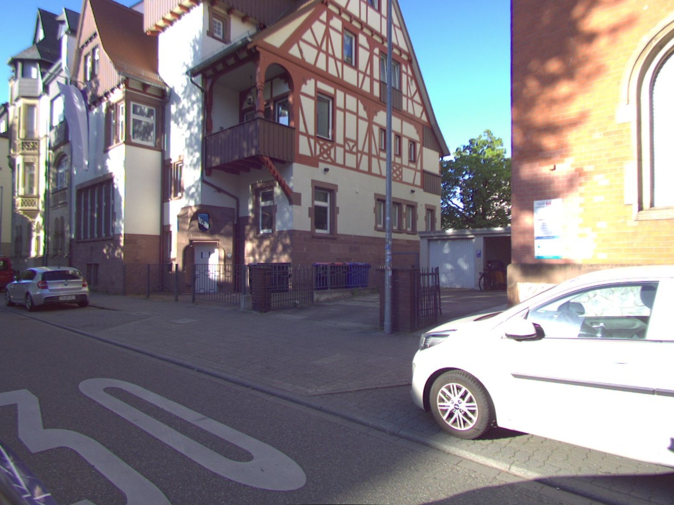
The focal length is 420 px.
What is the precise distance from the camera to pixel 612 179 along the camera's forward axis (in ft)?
19.9

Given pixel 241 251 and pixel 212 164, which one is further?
pixel 241 251

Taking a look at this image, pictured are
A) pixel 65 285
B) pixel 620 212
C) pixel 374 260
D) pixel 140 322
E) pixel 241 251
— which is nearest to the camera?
pixel 620 212

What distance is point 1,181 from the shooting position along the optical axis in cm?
3574

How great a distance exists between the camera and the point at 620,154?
602 cm

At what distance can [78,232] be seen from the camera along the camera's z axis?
72.2 ft

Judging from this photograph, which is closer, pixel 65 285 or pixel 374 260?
pixel 65 285

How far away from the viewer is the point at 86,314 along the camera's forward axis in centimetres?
1367

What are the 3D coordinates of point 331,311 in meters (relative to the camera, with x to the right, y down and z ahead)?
(-0.16, 1.66, 12.28)

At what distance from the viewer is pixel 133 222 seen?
59.8 feet

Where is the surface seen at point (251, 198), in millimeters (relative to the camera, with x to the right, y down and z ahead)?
(-3615, -2215, 17739)

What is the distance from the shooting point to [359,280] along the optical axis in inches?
626

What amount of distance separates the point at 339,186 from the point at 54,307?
11.2 meters

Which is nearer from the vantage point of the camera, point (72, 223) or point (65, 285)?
point (65, 285)

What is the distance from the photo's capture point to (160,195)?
19.1 metres

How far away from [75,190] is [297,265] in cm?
1412

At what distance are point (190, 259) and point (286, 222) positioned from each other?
4.83 metres

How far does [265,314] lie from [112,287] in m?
10.7

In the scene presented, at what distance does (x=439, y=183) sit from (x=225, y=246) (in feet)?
42.3

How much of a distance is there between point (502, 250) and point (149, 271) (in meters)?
15.1

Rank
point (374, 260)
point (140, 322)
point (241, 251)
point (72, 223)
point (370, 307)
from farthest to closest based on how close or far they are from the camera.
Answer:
point (72, 223)
point (374, 260)
point (241, 251)
point (370, 307)
point (140, 322)

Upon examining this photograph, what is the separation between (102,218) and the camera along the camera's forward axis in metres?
20.1

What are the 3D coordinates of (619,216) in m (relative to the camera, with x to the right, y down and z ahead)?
(4.07, -0.49, 6.00)
